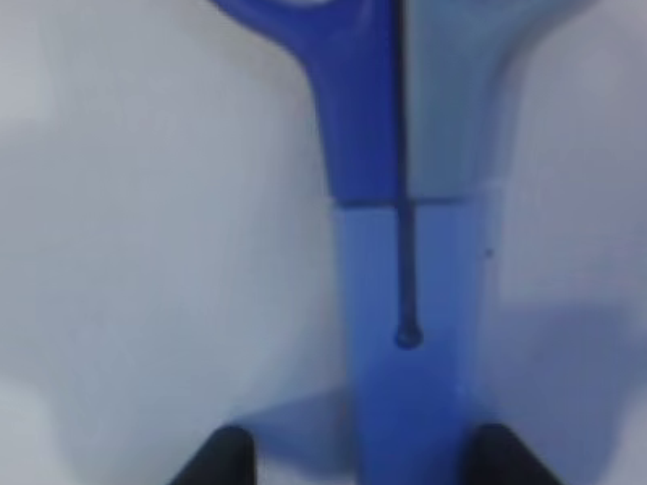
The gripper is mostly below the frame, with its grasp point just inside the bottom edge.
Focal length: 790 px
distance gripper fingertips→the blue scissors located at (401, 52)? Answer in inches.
Distance is 2.5 in.

